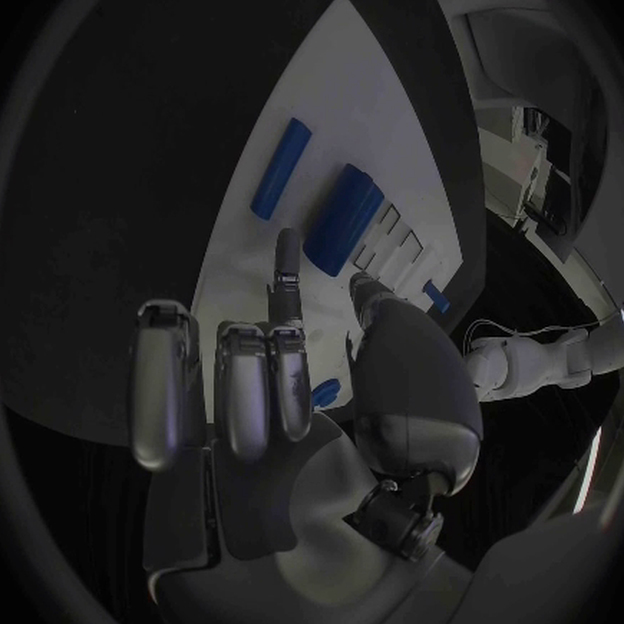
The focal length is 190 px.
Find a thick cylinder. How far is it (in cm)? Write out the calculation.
Position in the image: (340, 217)
Edges: (320, 207), (361, 233)
Size in pixels = √((361 - 320)² + (233 - 207)²) = 49 px
Physical size ≈ 3.1 cm
Distance = focal length × physical size / size in pixels = 190 × 3.1 / 49 = 12.0 cm
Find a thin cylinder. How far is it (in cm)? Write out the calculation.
Position in the image: (280, 168)
Edges: (256, 216), (303, 123)
Size in pixels = √((303 - 256)² + (216 - 123)²) = 104 px
Physical size ≈ 5.0 cm
Distance = focal length × physical size / size in pixels = 190 × 5.0 / 104 = 9.1 cm
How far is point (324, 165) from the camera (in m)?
0.119
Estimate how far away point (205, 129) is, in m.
0.080
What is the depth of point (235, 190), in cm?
10.5
